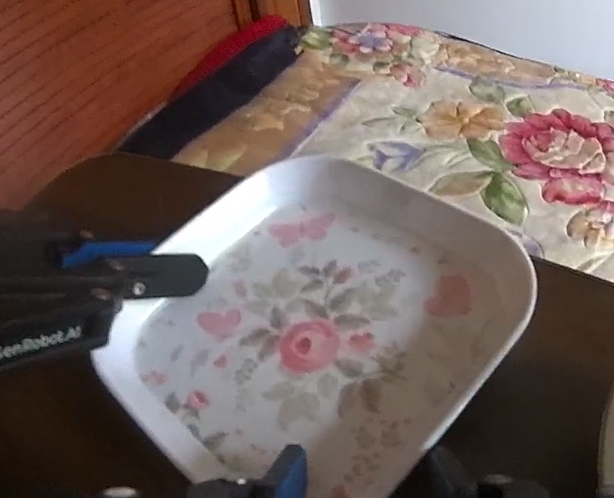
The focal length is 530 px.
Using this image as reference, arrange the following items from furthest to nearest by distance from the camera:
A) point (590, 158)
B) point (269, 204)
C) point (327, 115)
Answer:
point (327, 115) > point (590, 158) > point (269, 204)

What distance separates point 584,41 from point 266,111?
1.40m

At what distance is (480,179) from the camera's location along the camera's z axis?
0.82 m

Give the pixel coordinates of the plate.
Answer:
(337, 335)

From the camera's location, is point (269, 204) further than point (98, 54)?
No

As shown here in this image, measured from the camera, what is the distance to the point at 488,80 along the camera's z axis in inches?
41.37

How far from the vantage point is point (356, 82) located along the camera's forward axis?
41.88 inches

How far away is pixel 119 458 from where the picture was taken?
0.18 metres

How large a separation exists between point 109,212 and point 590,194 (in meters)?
0.73

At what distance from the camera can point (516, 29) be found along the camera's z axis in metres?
1.80

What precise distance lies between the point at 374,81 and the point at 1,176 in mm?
741

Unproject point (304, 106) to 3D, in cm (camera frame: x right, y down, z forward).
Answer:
(-1.0, -27.3, 98.6)

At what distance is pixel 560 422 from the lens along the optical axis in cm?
15.2

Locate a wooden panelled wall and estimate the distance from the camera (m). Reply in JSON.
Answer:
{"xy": [6, 26], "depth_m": 0.687}

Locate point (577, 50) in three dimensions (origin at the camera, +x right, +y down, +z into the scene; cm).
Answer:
(98.0, -79.0, 171.2)

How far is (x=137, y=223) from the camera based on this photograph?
289 millimetres

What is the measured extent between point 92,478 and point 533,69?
1188mm

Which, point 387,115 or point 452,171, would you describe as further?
point 387,115

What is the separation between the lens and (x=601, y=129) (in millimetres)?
888
